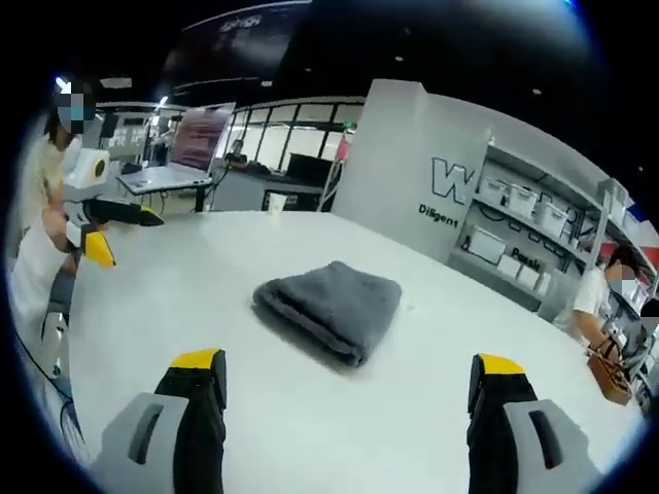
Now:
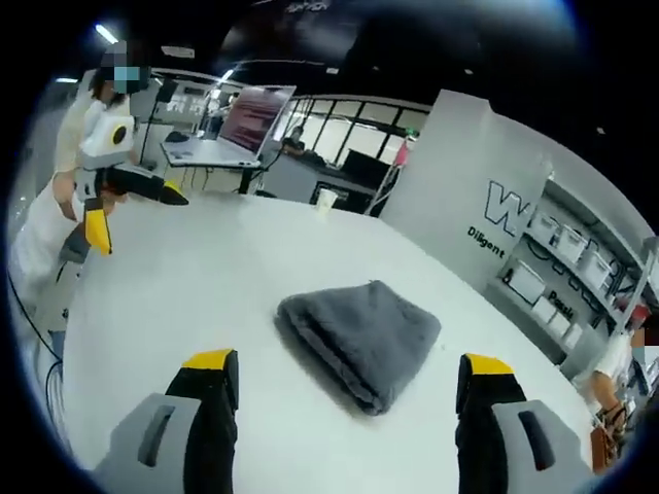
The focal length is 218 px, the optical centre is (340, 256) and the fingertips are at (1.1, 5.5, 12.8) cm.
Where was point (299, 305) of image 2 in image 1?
[271, 287]
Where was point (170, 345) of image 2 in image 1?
[161, 346]
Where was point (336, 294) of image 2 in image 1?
[301, 276]
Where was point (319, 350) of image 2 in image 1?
[295, 319]
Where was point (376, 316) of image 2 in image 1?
[339, 287]
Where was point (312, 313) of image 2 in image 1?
[283, 290]
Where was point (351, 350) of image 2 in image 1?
[323, 313]
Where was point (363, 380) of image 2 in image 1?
[339, 335]
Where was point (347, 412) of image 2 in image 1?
[330, 367]
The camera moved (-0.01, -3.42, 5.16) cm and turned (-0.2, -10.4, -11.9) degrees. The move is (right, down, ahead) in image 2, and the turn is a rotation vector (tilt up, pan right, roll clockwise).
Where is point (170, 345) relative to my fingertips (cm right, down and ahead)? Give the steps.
In image 1: (161, 346)
Lens distortion: too large to triangulate
Depth by eye ≈ 17.7 cm
Right of the camera ≈ -19.5 cm
Down from the camera ≈ 10.2 cm
Offset = (right, down, depth) - fingertips = (-19.5, 10.2, 17.7) - (1.1, 5.5, 12.8) = (-20.6, 4.7, 4.9) cm
Would closing now pinch that exact spot? no
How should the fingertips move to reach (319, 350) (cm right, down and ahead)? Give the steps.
In image 1: (295, 319)
Lens distortion: too large to triangulate
Depth by eye ≈ 23.3 cm
Right of the camera ≈ -2.4 cm
Down from the camera ≈ 10.8 cm
Offset = (right, down, depth) - fingertips = (-2.4, 10.8, 23.3) - (1.1, 5.5, 12.8) = (-3.5, 5.3, 10.5) cm
Would closing now pinch that exact spot? no
